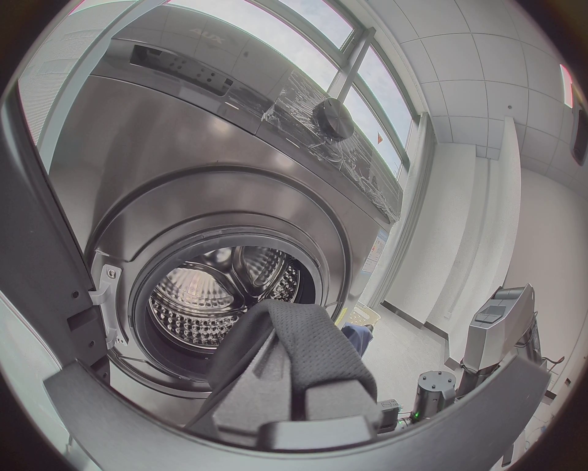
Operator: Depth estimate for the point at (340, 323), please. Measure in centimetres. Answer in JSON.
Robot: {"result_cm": 36.8}
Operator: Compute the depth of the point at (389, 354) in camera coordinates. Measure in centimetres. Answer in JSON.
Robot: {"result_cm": 95.2}
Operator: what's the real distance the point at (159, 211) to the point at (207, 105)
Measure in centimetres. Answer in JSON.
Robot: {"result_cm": 11.2}
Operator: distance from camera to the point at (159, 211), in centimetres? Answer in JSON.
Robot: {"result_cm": 12.8}
